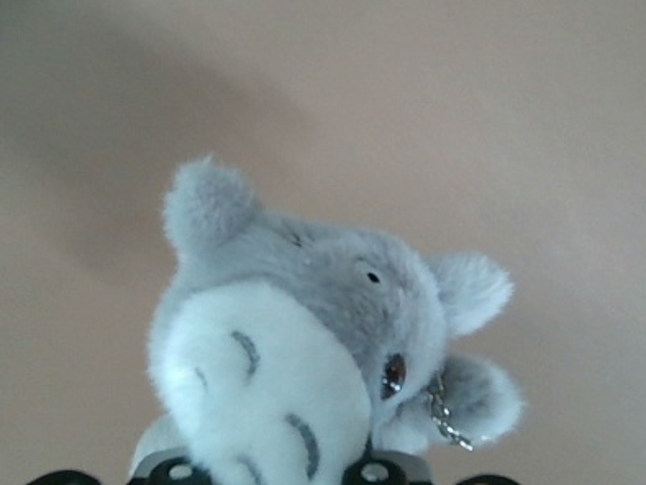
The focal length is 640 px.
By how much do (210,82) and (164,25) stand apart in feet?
0.099

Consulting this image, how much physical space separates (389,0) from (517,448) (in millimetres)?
241

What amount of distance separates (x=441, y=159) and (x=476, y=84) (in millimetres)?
37

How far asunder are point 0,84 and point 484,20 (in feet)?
0.691

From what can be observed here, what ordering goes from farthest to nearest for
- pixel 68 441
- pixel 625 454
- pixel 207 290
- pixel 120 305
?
1. pixel 625 454
2. pixel 68 441
3. pixel 120 305
4. pixel 207 290

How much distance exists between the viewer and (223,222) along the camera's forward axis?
152 mm

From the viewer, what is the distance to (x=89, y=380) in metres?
0.316

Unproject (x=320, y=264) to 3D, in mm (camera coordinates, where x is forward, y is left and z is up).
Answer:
(145, 1, -5)

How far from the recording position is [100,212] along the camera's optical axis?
289 mm

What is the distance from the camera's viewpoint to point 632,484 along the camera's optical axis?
14.14 inches

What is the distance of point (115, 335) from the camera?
30.9 cm

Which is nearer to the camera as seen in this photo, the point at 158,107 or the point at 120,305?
the point at 158,107

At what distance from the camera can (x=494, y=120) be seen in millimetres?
288

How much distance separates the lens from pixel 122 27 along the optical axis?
0.867 ft

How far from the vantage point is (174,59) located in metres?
0.270

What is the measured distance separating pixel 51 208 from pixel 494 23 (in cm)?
21.4

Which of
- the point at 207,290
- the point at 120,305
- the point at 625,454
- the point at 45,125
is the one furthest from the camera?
the point at 625,454

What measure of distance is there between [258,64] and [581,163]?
158 millimetres

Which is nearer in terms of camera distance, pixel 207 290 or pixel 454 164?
pixel 207 290

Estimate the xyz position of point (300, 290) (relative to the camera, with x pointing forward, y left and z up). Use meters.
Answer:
(0.138, 0.005, -0.010)

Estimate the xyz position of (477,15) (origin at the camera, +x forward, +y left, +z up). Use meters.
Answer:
(0.272, -0.068, 0.100)

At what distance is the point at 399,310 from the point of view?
15.1cm

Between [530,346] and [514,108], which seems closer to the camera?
[514,108]
